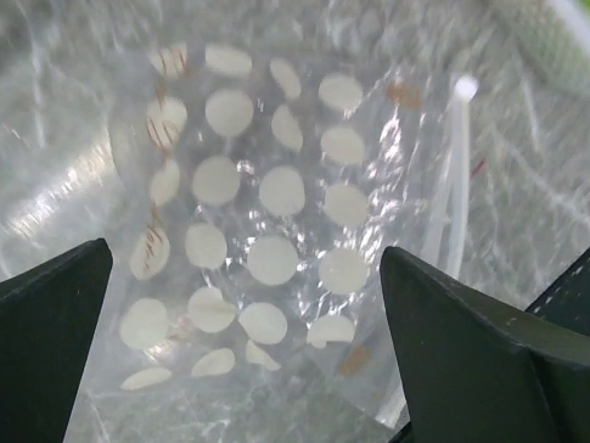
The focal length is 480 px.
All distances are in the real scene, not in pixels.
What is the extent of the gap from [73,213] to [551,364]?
325 millimetres

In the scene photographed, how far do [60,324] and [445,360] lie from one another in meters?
0.088

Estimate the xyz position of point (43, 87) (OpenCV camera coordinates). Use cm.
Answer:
(-17.2, -9.2, 30.9)

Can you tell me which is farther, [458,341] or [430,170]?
[430,170]

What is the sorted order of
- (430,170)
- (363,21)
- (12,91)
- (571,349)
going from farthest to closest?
(430,170) > (363,21) > (12,91) > (571,349)

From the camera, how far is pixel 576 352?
0.255 ft

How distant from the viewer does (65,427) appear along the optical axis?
116mm

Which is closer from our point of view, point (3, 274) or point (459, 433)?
point (459, 433)

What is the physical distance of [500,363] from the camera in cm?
7.9

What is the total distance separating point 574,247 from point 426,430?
15.23 inches

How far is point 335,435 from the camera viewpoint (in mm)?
408

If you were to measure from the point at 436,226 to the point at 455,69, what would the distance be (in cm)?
12.6

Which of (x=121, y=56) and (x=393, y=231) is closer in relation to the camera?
(x=121, y=56)

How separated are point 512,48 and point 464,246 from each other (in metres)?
0.167

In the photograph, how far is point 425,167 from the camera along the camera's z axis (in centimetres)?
38.5

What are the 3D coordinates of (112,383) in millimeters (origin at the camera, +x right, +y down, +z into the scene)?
(-138, 122, 355)

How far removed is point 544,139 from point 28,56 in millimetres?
406

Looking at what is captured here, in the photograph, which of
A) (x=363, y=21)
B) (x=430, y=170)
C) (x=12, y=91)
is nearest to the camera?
(x=12, y=91)

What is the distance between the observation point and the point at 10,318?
0.294 feet

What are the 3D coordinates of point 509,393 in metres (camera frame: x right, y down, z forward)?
(0.033, 0.026, 0.076)

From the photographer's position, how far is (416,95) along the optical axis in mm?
375

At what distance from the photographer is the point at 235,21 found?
0.333 m

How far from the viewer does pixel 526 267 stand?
42.6cm
